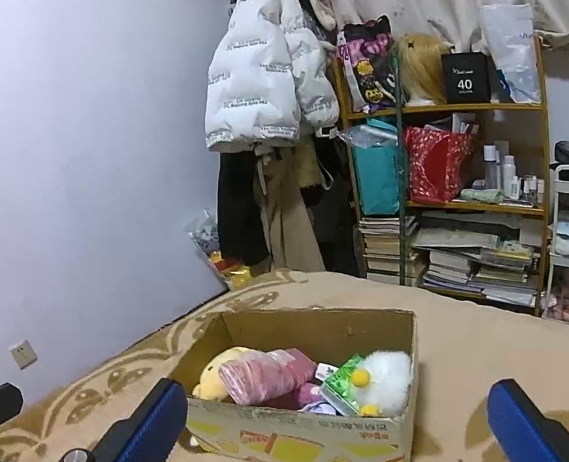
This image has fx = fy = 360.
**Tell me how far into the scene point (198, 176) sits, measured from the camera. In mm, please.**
It's about 1482 mm away.

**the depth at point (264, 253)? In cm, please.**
Looks like 140 cm.

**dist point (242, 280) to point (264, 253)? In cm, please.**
It's about 15 cm.

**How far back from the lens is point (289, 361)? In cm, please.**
Point (289, 361) sits about 36 cm away.

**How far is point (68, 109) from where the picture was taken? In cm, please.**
Somewhere near 110 cm.

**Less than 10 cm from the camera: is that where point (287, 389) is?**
no

